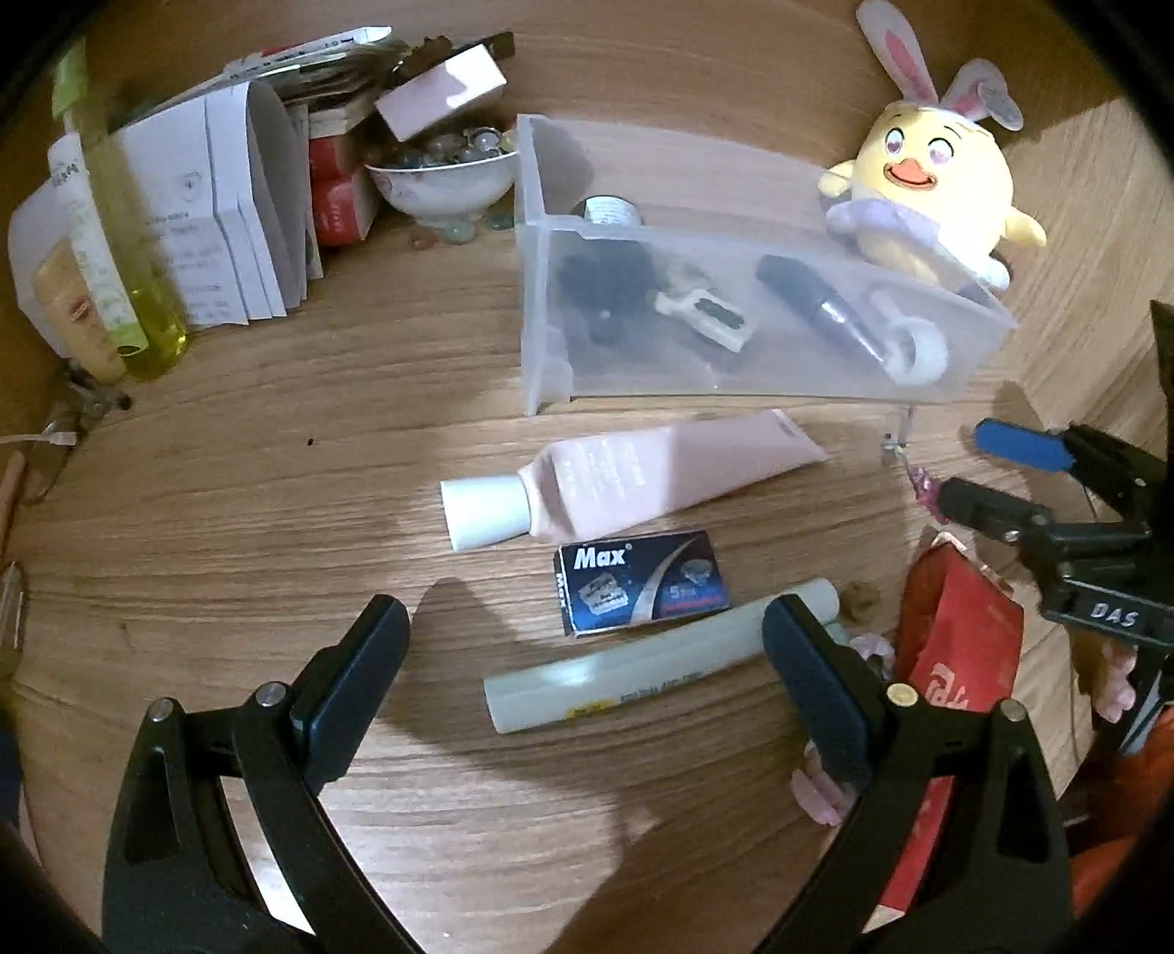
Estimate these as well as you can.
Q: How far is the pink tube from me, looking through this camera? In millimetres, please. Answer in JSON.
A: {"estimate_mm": 140}
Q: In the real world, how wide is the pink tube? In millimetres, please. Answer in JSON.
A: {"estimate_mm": 31}
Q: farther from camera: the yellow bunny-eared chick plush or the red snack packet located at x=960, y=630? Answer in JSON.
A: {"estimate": "yellow bunny-eared chick plush"}
